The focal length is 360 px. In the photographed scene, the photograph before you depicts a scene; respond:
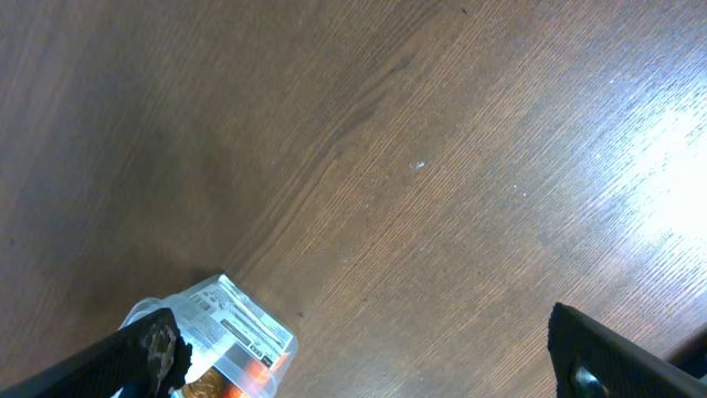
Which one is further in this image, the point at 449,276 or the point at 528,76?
the point at 449,276

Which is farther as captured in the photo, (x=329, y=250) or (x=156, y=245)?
(x=156, y=245)

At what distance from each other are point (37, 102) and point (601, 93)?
53.2cm

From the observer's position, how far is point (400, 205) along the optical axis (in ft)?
1.016

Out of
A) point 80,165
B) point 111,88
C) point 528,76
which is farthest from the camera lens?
point 80,165

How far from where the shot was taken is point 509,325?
30.6cm

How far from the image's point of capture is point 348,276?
331mm

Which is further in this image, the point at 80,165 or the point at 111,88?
the point at 80,165

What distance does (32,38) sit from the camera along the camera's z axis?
0.365m

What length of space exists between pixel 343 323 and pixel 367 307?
0.030m

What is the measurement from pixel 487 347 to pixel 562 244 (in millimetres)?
110

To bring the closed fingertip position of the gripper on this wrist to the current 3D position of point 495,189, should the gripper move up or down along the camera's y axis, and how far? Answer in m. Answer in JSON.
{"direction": "up", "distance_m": 0.041}

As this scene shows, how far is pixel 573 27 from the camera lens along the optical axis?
0.856 ft

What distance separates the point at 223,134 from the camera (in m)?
0.335

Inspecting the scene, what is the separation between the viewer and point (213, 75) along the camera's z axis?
32.8cm

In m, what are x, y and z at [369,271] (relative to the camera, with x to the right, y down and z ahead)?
(0.017, 0.067, 0.326)

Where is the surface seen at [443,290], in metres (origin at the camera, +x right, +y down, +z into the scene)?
(0.082, 0.081, 0.314)

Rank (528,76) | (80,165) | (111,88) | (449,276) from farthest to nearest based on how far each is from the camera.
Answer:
(80,165) → (111,88) → (449,276) → (528,76)

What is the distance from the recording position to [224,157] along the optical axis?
1.111ft

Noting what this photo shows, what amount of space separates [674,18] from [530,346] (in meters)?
0.268

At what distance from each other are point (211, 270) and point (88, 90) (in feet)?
0.726

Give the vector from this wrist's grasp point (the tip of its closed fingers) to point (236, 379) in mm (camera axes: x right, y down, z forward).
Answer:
(-85, 102, 174)

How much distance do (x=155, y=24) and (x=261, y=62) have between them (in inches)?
4.47

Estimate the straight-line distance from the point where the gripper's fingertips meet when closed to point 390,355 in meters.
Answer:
0.268

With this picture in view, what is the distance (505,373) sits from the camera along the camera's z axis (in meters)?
0.314

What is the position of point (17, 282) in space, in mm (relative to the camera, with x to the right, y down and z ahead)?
(-398, 101, 425)

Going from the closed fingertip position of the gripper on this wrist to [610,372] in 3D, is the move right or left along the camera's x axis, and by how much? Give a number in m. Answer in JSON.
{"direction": "right", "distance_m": 0.050}
